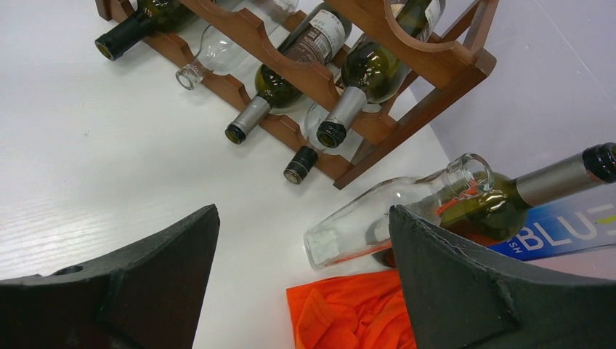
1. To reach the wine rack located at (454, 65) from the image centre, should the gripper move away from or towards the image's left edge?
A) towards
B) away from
B) away from
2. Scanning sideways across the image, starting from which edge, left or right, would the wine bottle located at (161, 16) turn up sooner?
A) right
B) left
B) left
